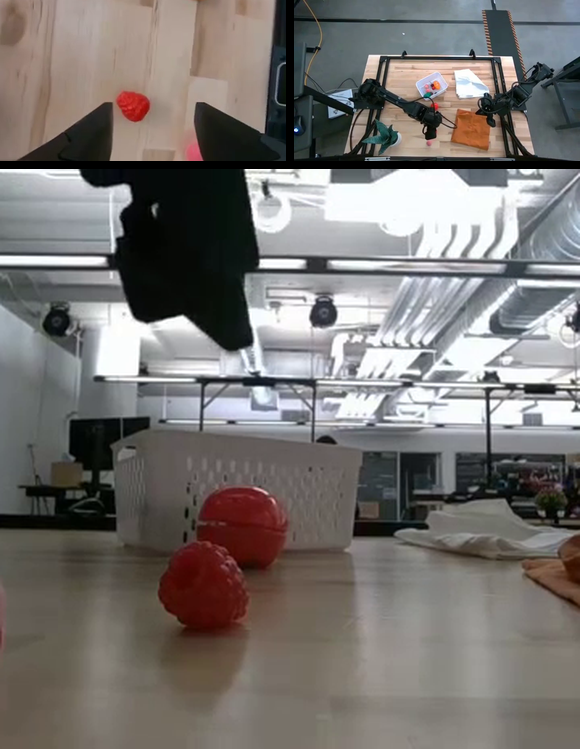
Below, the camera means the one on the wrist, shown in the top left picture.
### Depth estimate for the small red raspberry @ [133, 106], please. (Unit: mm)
191 mm

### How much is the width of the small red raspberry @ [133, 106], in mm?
25 mm

